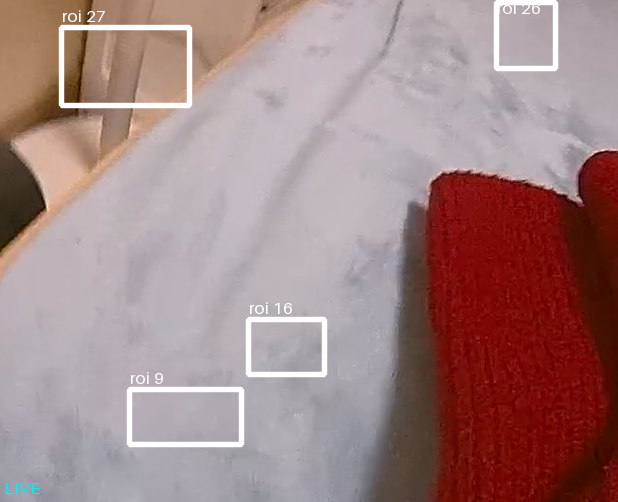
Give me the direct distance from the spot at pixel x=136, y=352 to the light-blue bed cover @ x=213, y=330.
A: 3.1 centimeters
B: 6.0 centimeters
A
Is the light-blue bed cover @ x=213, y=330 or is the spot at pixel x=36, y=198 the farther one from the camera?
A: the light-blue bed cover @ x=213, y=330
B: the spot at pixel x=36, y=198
B
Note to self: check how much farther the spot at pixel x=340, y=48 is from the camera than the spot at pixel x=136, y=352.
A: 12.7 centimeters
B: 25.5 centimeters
B
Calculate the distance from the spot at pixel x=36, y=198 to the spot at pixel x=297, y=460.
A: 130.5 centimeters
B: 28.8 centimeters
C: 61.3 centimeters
C
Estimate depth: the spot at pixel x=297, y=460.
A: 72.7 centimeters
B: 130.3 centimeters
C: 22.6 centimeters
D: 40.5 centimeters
C
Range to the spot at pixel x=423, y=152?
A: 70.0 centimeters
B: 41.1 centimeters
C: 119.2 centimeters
B
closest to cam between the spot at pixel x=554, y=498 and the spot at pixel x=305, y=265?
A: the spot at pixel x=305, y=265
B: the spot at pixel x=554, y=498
B
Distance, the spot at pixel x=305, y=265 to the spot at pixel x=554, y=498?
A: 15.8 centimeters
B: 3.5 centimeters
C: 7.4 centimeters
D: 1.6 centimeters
A
